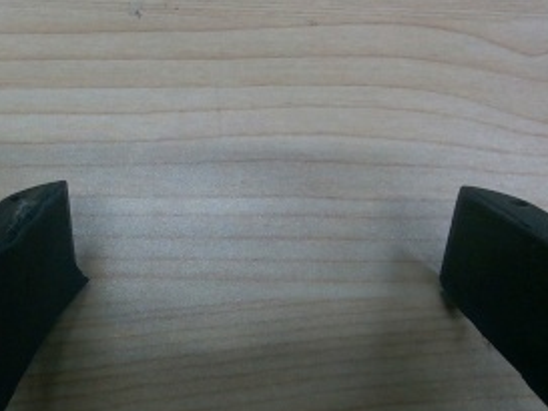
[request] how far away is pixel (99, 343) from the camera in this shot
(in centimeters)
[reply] 8.8 centimeters
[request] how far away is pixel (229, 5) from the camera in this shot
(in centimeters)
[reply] 13.3 centimeters
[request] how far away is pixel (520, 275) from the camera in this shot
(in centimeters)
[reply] 7.2 centimeters
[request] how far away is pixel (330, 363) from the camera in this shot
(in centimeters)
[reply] 9.3 centimeters
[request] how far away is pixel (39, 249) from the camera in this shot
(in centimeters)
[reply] 7.0 centimeters
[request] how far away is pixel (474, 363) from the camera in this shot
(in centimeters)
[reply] 9.7 centimeters
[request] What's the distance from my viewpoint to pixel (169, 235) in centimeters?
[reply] 10.0 centimeters
